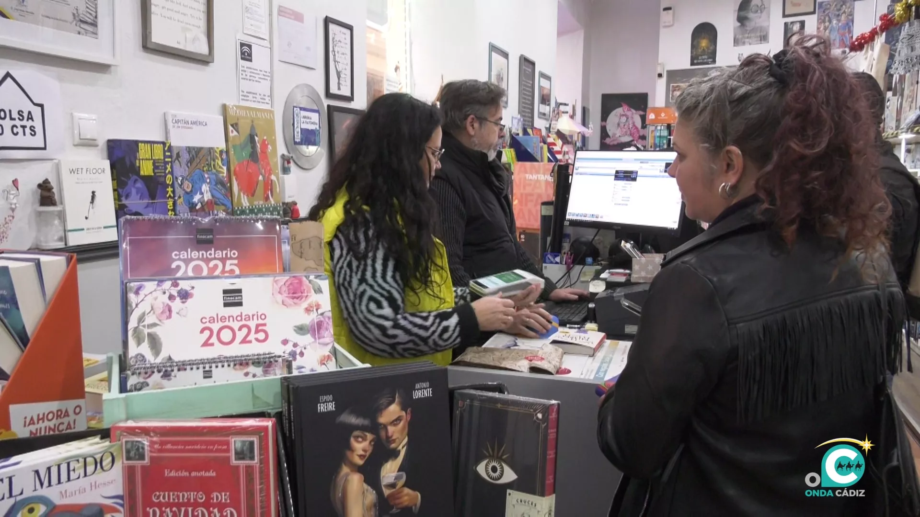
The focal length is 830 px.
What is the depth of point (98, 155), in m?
2.57
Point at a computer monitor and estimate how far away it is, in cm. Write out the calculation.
Location: (625, 191)
Opposite edges: (570, 185), (682, 200)
Size in pixels = √((682 - 570)² + (200 - 185)²) = 113 px
True size ≈ 48.6 cm
Distance = focal length · true size / size in pixels = 830 · 48.6 / 113 = 357.0 cm
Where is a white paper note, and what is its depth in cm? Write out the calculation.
Location: (254, 73)
Opposite edges: (250, 41), (258, 106)
Size in pixels = √((258 - 250)² + (106 - 41)²) = 65 px
True size ≈ 25.3 cm
Distance = focal length · true size / size in pixels = 830 · 25.3 / 65 = 323.1 cm
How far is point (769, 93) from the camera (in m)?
1.70
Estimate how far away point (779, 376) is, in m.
1.67
